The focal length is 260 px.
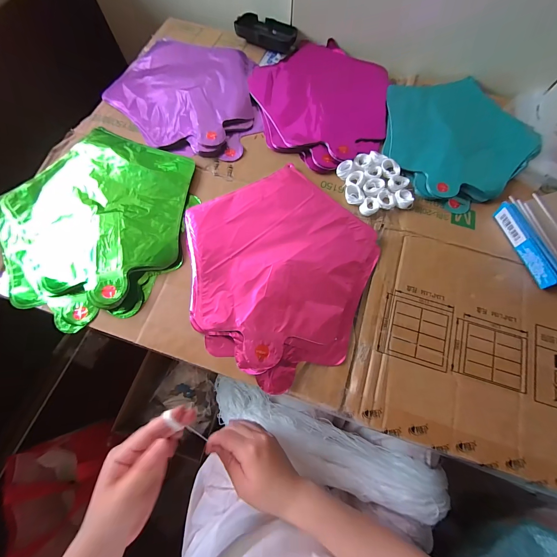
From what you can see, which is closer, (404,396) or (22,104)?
(404,396)

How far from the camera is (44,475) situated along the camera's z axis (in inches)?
23.84

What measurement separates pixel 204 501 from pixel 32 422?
98.7cm

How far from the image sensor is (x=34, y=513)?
579mm

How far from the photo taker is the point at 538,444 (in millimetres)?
290

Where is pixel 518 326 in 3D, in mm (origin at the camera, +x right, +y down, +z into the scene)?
(298, 59, 326)

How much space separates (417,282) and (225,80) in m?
0.439

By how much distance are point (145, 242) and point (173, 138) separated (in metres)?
0.175

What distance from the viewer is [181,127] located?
39.6 cm

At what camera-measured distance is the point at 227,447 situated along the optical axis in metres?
0.301

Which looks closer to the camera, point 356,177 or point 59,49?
point 356,177

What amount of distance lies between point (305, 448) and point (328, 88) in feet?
1.855

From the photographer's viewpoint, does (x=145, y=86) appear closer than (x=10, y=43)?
Yes

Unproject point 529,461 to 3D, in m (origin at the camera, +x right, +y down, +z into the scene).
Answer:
(0.273, 0.199, 0.286)

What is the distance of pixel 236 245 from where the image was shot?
0.338m

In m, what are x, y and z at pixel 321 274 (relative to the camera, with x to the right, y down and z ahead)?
(0.052, -0.005, 0.320)

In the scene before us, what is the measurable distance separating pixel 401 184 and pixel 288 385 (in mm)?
312

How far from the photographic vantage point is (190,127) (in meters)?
0.396

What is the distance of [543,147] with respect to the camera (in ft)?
1.368

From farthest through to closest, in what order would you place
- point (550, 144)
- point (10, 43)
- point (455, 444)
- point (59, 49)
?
point (59, 49) > point (10, 43) > point (550, 144) > point (455, 444)

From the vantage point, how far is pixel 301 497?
29.0cm

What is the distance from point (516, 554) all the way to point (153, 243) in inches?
27.24

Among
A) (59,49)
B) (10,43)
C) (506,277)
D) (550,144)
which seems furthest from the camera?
(59,49)
